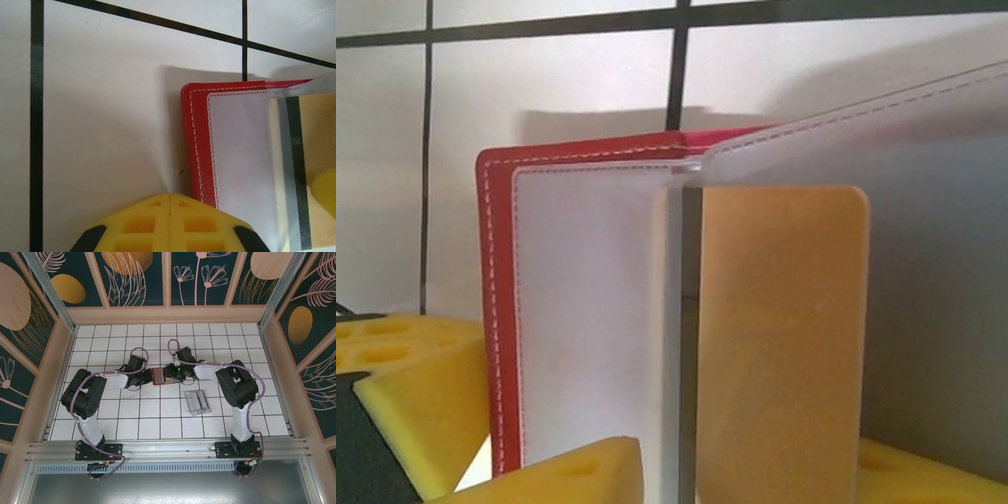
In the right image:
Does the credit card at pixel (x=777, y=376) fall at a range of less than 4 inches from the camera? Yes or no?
yes

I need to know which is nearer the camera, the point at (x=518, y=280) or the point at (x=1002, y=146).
point at (x=1002, y=146)

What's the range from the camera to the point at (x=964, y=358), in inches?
3.1

